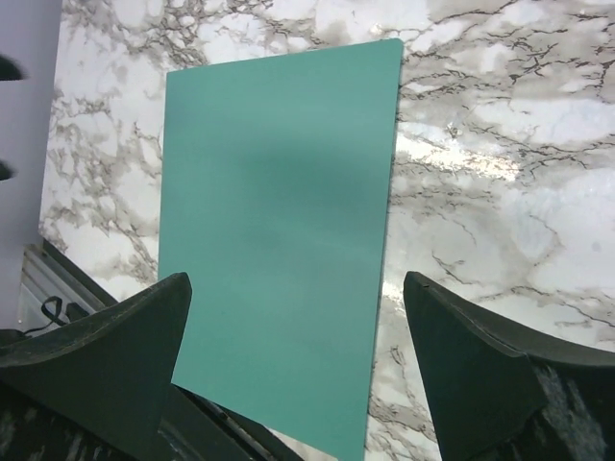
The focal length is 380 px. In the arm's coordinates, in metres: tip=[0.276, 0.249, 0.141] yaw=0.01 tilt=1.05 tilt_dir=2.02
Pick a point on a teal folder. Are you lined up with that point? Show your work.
Teal folder: at (279, 143)
Where the gripper would land if lowered vertically: (412, 266)
Gap right in the picture ≈ -0.110 m
Gap up in the picture ≈ 0.099 m
Picture right, in the arm's axes = (cos(yaw), sin(yaw)) = (cos(0.01), sin(0.01)) = (1.000, 0.010)
Picture up, in the arm's axes = (-sin(yaw), cos(yaw)) = (-0.010, 1.000)
Move = gap right × picture right + gap up × picture up = -0.110 × (1.000, 0.010) + 0.099 × (-0.010, 1.000) = (-0.111, 0.098) m
Goal = tip + move = (0.276, 0.249) + (-0.111, 0.098) = (0.165, 0.347) m
Length of the move = √((-0.111)² + 0.098²) = 0.148 m
Lined up (within 0.02 m)? 0.148 ≥ 0.02, so no
